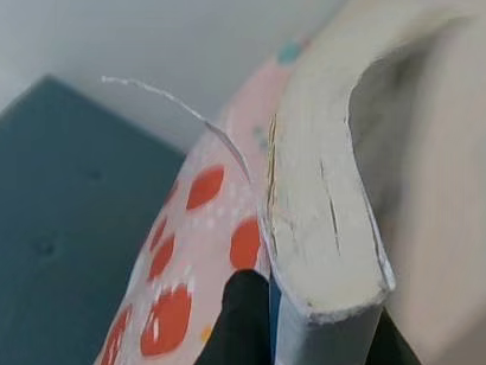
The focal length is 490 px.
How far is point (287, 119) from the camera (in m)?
0.08
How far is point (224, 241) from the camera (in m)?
0.48
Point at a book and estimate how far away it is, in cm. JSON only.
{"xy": [357, 78], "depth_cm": 8.9}
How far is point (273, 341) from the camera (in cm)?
7.3
